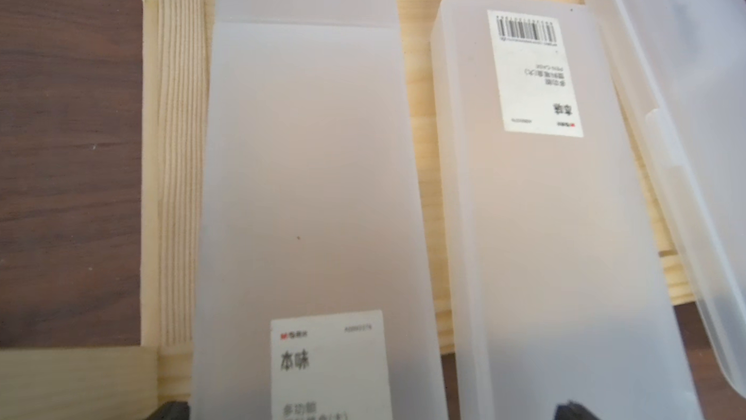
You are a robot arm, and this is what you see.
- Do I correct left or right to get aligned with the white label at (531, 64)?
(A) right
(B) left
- (A)
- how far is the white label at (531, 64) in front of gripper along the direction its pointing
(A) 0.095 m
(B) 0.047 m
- (A)
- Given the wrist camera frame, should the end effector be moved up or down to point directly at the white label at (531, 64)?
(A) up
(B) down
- (A)
